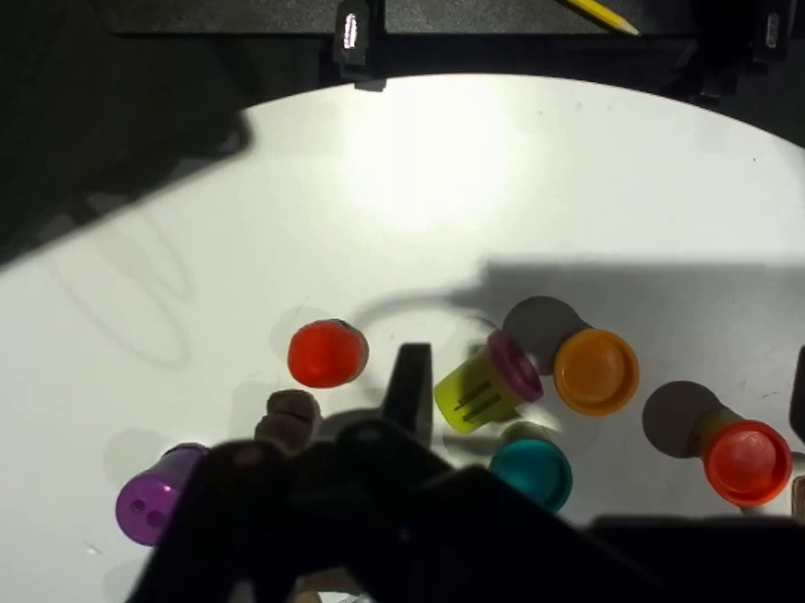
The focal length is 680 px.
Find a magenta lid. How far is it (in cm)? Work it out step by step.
Location: (507, 357)
Endpoints: (490, 334), (538, 398)
Apparent size = √((538 − 490)² + (398 − 334)²) = 80 px
True size ≈ 4.9 cm
Distance = focal length × true size ÷ apparent size = 680 × 4.9 ÷ 80 = 41.7 cm
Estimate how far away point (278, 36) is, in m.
0.431
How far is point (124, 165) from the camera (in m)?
0.438
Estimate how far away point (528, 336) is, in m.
0.453
